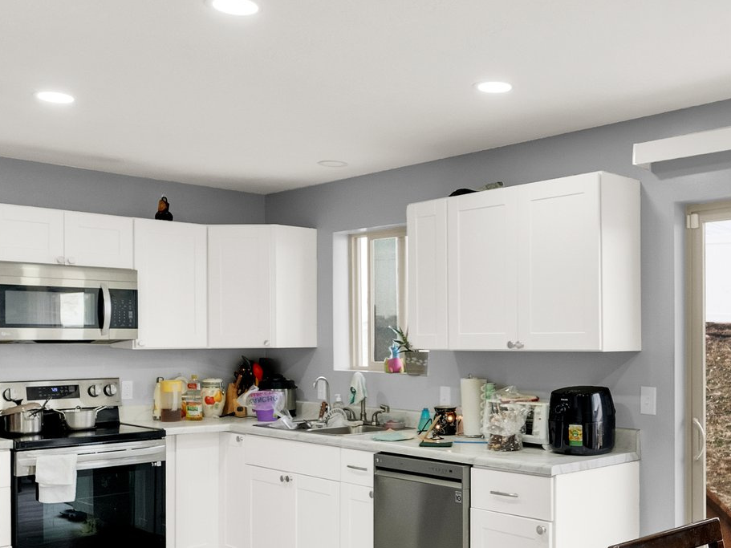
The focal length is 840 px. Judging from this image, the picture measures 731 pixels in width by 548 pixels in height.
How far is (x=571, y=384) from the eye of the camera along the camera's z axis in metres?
3.97

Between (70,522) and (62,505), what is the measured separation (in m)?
0.10

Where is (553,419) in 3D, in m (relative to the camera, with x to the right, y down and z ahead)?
(0.86, 0.66, 3.70)

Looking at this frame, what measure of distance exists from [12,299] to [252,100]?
1.92 meters

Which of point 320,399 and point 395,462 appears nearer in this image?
point 395,462

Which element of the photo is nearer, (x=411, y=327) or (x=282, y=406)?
(x=411, y=327)

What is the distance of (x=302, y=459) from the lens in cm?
460

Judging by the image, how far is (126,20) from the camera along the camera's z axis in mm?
2915

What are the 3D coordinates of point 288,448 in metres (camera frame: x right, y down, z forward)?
(-0.41, 0.98, 4.71)

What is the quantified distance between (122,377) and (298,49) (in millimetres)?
3091

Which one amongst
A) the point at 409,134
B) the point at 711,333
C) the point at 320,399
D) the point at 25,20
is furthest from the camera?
the point at 320,399

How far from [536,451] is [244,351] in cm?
282

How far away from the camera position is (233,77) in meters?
3.48

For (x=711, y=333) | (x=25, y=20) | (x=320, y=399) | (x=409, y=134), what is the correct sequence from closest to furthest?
(x=25, y=20) → (x=711, y=333) → (x=409, y=134) → (x=320, y=399)

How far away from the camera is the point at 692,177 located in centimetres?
357

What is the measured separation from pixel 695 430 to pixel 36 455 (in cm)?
327

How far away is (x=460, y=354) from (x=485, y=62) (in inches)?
76.7

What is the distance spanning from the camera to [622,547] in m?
1.68

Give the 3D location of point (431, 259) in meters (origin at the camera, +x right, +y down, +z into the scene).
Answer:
(0.36, -0.07, 4.42)

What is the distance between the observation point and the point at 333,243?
566 centimetres

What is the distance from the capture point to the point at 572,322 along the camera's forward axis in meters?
3.63

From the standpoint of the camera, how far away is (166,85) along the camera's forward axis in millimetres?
3628
